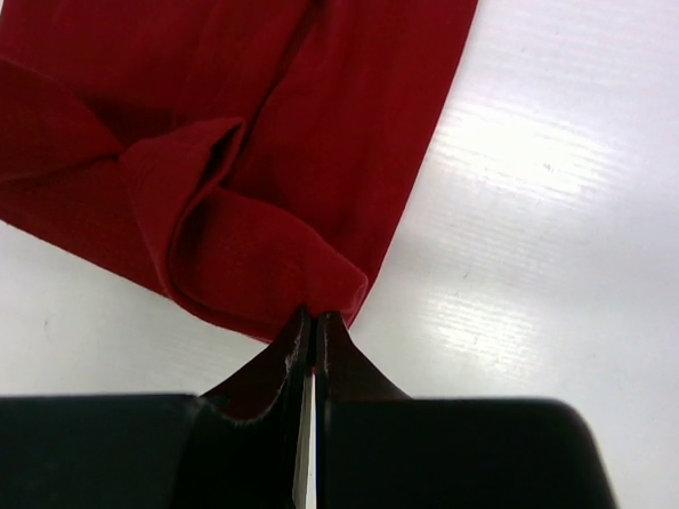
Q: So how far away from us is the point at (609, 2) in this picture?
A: Around 202 mm
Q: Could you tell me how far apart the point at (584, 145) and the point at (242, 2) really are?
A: Around 175 mm
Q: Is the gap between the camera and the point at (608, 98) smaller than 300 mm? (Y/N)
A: Y
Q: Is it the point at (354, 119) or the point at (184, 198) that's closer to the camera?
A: The point at (184, 198)
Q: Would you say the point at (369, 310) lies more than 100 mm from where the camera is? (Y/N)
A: Y
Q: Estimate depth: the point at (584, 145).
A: Around 217 mm
